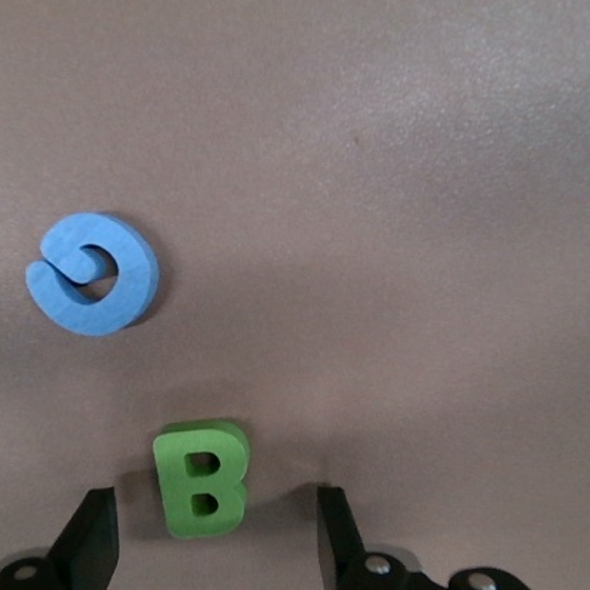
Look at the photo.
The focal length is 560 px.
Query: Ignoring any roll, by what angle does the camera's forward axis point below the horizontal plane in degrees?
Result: 82°
